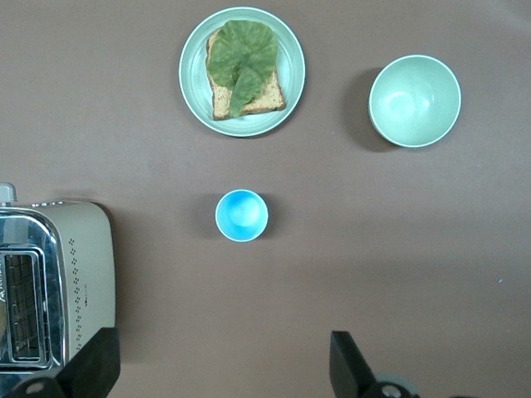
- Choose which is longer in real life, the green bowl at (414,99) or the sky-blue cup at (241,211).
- the green bowl
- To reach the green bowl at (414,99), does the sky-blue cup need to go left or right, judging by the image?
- right
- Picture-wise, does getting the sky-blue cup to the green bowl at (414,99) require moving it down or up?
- up
